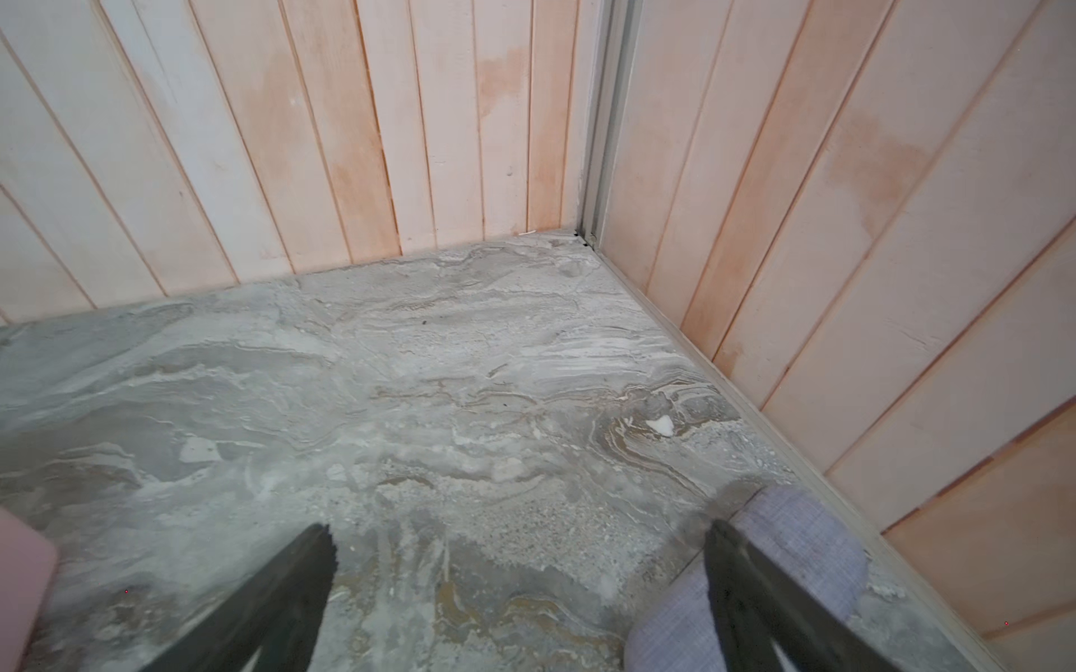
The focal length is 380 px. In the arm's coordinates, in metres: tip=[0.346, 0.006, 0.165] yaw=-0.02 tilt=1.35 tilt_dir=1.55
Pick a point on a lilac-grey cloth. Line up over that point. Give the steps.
Lilac-grey cloth: pixel (786, 523)
Going straight down, the gripper lands: below the image
Gap right in the image ≈ 0.159 m
Gap up in the image ≈ 0.057 m
Image right, in the arm's axes = (cos(yaw), sin(yaw)) = (cos(-0.02), sin(-0.02)) = (1.000, -0.020)
Image up, in the arm's axes = (-sin(yaw), cos(yaw)) = (0.020, 1.000)
Move = gap right × image right + gap up × image up = 0.159 × (1.000, -0.020) + 0.057 × (0.020, 1.000) = (0.160, 0.054) m
Target = tip + move = (0.346, 0.006) + (0.160, 0.054) = (0.506, 0.060) m
Distance to move = √(0.160² + 0.054²) = 0.169 m
Lined up already (within 0.02 m)? 0.169 ≥ 0.02, so no
